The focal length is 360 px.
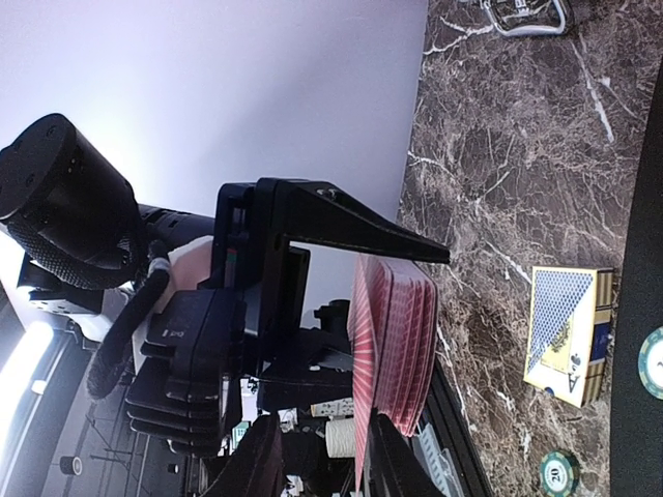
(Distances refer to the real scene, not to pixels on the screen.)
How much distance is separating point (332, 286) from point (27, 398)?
27.90 inches

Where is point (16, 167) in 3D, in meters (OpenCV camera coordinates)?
(-0.130, -0.035, 0.109)

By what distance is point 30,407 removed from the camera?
51.3cm

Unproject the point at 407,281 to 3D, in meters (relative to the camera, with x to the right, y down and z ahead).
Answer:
(0.029, 0.011, 0.118)

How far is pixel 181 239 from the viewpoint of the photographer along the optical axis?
171mm

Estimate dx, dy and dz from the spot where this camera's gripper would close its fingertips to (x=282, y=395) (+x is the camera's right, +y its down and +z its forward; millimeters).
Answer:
(-19, 17, 64)

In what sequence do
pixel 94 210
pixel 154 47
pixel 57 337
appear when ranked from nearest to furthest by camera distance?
1. pixel 94 210
2. pixel 154 47
3. pixel 57 337

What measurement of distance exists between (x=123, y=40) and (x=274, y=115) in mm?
289

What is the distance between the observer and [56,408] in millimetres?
2657

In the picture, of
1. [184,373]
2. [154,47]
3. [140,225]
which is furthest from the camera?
[154,47]

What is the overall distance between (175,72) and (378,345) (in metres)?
0.546

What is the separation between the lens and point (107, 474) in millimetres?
2817

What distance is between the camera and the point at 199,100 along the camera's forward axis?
1.701 feet

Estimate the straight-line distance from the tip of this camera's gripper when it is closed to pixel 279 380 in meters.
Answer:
0.066

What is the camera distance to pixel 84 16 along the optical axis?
407 mm

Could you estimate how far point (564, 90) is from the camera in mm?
206

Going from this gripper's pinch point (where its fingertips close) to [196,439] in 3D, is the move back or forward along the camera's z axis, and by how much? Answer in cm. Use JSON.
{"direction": "back", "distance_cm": 1.7}

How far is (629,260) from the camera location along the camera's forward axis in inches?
6.20

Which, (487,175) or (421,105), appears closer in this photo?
(487,175)

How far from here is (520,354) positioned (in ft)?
0.875

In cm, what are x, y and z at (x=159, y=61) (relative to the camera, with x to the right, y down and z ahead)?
(-26.1, -30.1, 47.4)

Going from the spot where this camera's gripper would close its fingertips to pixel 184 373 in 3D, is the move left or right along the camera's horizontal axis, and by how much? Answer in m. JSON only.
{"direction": "left", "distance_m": 0.033}

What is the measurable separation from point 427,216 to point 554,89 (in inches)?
10.76

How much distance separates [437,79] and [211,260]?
1.342 ft

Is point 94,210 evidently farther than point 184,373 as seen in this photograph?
Yes

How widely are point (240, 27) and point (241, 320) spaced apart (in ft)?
1.686
